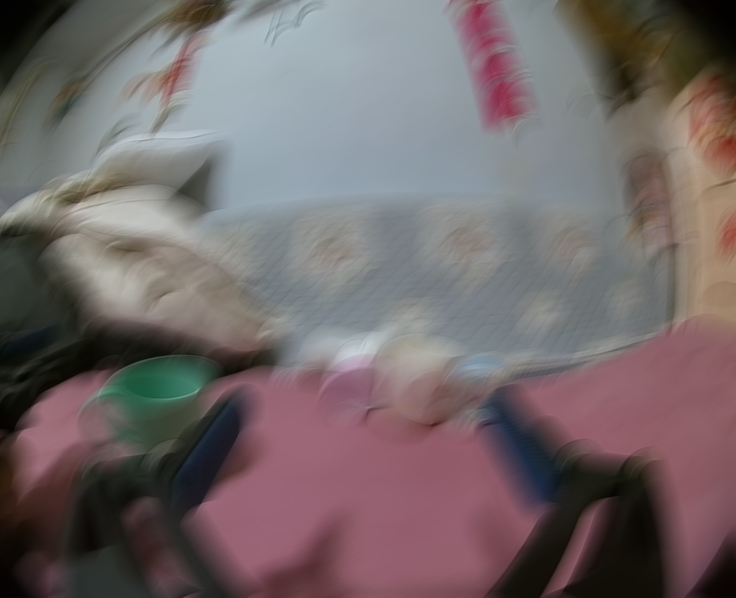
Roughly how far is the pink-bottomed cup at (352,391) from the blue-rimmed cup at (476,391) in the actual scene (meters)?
0.155 m

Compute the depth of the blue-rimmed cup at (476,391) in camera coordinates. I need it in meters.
0.327 m

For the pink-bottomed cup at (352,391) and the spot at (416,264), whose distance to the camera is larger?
The spot at (416,264)

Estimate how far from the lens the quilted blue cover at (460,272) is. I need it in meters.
0.577 m

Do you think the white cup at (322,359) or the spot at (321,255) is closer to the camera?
The white cup at (322,359)

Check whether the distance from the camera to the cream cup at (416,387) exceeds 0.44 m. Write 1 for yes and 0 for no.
0

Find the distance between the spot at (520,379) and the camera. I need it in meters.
0.462 m

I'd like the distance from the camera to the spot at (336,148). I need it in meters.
0.675 m

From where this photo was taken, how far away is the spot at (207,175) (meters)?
0.721 m

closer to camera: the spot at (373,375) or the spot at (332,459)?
The spot at (332,459)

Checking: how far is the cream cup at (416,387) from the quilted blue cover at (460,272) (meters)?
0.354 m

